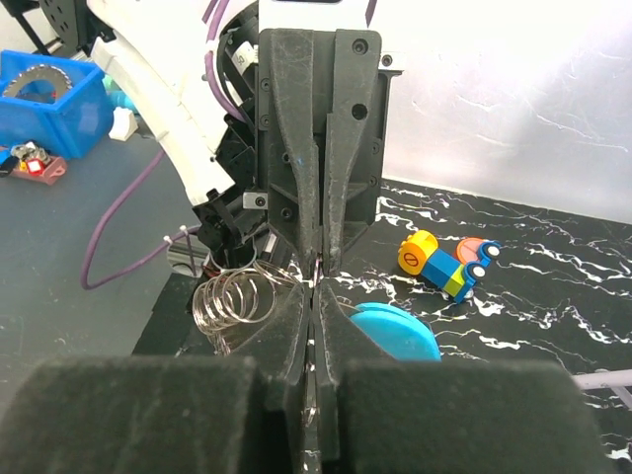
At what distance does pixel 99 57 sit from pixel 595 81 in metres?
0.65

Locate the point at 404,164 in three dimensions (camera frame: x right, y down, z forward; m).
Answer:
(0.168, -0.147, 0.742)

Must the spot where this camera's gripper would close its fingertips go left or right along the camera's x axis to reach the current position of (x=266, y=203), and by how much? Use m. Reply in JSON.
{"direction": "left", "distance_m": 0.027}

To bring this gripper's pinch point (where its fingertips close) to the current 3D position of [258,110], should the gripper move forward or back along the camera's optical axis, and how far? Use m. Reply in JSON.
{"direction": "forward", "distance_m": 0.048}

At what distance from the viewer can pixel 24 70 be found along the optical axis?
72.1 cm

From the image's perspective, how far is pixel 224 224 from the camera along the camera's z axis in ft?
1.48

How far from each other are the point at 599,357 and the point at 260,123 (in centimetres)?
54.8

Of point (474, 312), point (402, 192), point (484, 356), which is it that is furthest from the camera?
point (402, 192)

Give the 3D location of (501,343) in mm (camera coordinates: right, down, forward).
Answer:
(245, 136, 510)

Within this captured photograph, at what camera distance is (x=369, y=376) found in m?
0.03

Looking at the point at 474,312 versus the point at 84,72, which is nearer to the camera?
the point at 474,312

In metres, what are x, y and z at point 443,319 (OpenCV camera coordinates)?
(0.174, 0.107, 0.528)

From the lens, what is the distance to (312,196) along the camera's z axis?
0.16 metres

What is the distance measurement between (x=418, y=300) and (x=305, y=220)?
0.43 m

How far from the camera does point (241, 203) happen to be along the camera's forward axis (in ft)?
1.49

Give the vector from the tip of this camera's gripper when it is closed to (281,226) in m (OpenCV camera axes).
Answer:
(-0.017, -0.027, 0.055)

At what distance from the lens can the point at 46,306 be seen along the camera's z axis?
50.6cm

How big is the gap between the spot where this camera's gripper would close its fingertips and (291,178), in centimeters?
7.4

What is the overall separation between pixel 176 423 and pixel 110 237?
2.088 feet

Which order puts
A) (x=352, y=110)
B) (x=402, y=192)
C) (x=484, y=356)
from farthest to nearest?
(x=402, y=192)
(x=484, y=356)
(x=352, y=110)

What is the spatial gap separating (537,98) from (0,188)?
2.905 ft

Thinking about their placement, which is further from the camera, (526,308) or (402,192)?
(402,192)

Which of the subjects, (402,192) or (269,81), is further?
(402,192)

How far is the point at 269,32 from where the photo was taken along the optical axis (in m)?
0.19

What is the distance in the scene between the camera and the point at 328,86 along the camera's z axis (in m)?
0.18

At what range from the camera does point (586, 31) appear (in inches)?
20.40

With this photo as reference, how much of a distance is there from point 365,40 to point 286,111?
5.1 cm
